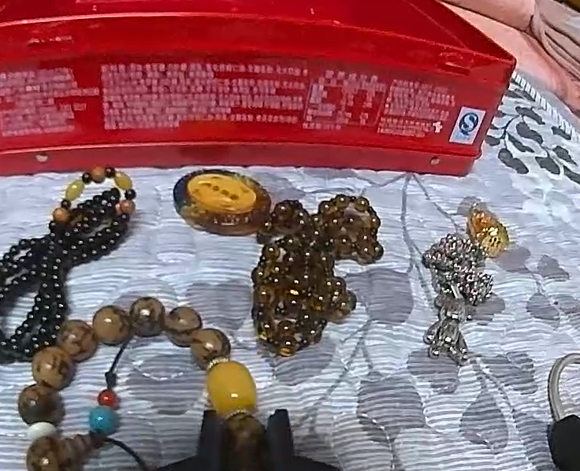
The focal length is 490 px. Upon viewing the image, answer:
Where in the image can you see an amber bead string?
[299, 268]

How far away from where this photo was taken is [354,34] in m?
0.177

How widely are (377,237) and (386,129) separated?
5.3 cm

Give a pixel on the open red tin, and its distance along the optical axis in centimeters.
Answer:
(228, 96), 18.5 centimeters

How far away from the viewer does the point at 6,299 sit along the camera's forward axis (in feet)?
0.422

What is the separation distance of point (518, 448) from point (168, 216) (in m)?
0.149

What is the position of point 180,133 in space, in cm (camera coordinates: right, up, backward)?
(-4.3, 4.2, -19.1)

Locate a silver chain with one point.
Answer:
(456, 277)

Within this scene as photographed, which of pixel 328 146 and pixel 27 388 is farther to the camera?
pixel 328 146

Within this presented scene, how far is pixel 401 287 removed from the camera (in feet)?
0.570

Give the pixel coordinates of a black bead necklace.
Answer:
(39, 277)

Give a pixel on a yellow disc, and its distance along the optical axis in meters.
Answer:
(224,202), 0.180 meters

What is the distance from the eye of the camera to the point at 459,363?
0.502ft

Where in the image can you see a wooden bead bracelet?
(55, 367)

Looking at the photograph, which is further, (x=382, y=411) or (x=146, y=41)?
(x=146, y=41)

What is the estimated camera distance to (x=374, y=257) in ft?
0.592

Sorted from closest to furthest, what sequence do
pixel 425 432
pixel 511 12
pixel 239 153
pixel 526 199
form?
pixel 425 432
pixel 239 153
pixel 526 199
pixel 511 12

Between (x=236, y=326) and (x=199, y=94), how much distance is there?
92 mm

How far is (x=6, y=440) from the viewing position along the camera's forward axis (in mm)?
103

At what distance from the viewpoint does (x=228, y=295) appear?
6.14 inches

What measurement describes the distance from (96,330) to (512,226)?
0.191 m

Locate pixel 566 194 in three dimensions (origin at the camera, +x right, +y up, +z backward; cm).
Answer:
(16.9, 3.0, -26.1)

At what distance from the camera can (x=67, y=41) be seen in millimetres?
151
